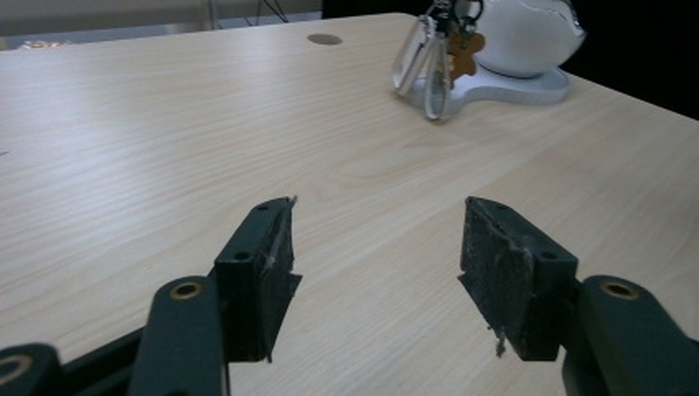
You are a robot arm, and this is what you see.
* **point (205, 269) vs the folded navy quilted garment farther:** Can't see any folded navy quilted garment
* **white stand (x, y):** (528, 81)
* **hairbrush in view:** False
